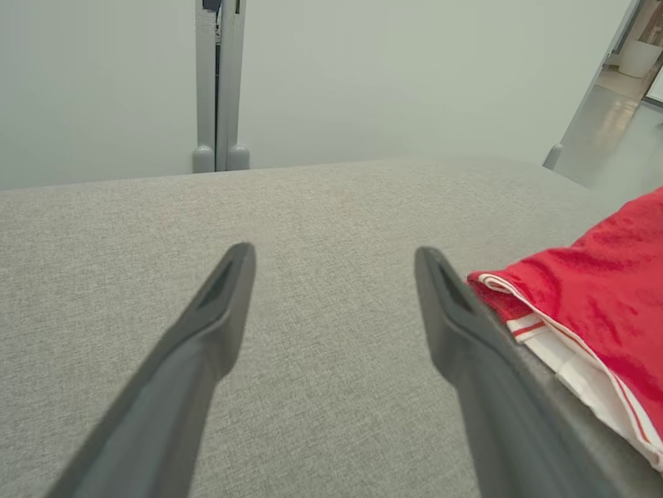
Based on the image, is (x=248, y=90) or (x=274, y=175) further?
(x=248, y=90)

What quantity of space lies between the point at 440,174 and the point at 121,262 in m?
0.383

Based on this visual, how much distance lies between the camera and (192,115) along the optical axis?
2.253ft

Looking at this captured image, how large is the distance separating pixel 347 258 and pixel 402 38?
2.084 feet

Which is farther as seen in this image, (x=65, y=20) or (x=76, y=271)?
(x=65, y=20)

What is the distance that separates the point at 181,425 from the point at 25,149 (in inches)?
28.20

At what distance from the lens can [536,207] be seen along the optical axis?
18.59 inches

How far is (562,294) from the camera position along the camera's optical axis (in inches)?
11.94

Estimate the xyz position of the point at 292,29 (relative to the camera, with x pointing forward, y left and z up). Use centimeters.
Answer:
(67.4, 6.6, 38.0)

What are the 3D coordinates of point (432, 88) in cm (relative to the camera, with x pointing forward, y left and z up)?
(87.4, -22.3, 35.6)

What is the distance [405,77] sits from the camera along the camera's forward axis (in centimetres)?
82.7

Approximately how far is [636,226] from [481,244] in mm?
119

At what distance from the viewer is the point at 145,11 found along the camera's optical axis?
1.838 ft

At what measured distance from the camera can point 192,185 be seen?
1.264 feet

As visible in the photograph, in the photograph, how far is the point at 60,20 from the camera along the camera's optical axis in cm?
51.7

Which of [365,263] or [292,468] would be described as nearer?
[292,468]

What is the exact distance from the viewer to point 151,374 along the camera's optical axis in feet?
0.219

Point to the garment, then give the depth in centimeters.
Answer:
[660,317], 28.8 centimeters
